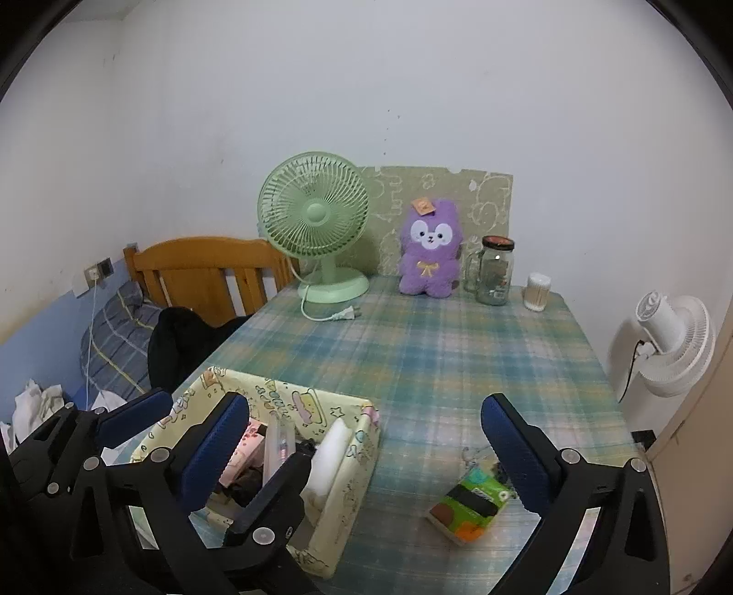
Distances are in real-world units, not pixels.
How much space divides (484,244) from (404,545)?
1.758 feet

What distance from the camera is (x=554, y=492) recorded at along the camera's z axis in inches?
2.14

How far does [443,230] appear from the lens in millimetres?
577

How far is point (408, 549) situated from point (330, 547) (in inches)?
3.94

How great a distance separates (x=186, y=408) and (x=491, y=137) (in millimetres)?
734

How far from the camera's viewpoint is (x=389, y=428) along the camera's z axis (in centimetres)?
32.9

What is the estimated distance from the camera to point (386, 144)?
57.3cm

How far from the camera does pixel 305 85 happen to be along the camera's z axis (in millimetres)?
525

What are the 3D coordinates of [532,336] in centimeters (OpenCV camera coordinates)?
(31.9, 4.0, 46.7)

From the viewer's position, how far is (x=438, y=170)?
0.575 m

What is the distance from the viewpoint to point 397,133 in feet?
1.809

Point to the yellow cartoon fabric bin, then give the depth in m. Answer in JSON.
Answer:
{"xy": [352, 476], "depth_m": 0.188}

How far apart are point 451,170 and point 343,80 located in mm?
345

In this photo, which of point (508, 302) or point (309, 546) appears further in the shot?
point (508, 302)

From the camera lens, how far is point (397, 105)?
1.687ft

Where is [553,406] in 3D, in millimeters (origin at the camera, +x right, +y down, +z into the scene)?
(269, 131, 320)

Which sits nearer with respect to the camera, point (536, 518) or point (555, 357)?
point (536, 518)

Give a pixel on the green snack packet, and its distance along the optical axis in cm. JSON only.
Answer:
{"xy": [472, 503], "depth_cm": 21.0}

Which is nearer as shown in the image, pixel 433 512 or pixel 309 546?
pixel 309 546
